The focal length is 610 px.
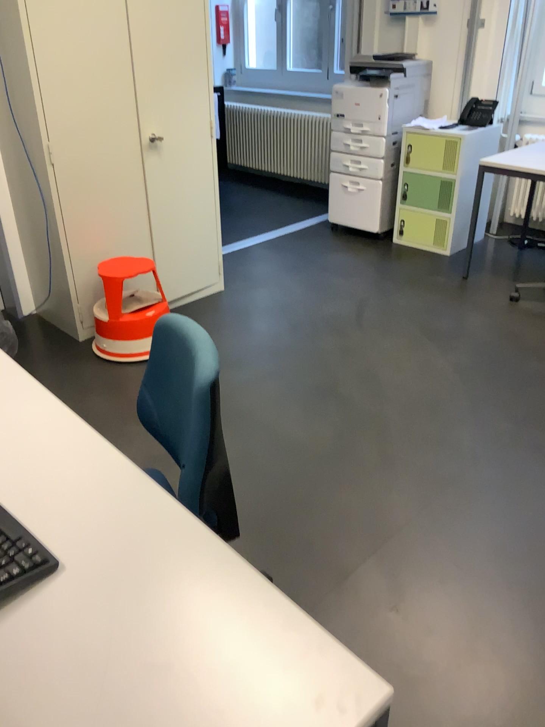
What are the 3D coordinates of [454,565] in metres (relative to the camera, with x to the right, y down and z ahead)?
(0.56, 0.64, 1.85)

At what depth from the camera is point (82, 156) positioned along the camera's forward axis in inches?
113

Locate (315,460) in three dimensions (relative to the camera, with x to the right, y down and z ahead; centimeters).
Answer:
(17, 40, 230)

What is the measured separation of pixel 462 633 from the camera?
1644 mm

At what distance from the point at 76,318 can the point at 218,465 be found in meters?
2.11

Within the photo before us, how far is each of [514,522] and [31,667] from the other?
165cm

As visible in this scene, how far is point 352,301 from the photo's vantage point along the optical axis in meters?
3.57

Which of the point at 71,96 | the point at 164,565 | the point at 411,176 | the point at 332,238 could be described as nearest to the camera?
the point at 164,565

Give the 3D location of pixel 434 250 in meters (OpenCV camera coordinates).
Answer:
(1.17, -0.76, 4.34)

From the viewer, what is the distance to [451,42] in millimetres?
4289

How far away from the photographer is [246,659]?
0.80 m

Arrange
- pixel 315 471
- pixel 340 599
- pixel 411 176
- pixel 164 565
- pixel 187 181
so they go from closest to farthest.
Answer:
pixel 164 565 → pixel 340 599 → pixel 315 471 → pixel 187 181 → pixel 411 176

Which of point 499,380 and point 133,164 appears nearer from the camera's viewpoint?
point 499,380

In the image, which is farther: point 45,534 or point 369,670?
point 369,670

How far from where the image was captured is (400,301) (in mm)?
3574

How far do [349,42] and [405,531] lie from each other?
12.4ft

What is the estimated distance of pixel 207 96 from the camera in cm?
332

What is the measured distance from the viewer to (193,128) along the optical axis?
328cm

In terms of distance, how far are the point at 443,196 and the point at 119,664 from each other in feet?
13.0

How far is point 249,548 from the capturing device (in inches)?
77.0

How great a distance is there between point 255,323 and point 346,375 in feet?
2.31

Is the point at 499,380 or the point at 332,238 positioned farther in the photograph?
the point at 332,238

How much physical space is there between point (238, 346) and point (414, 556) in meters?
1.51
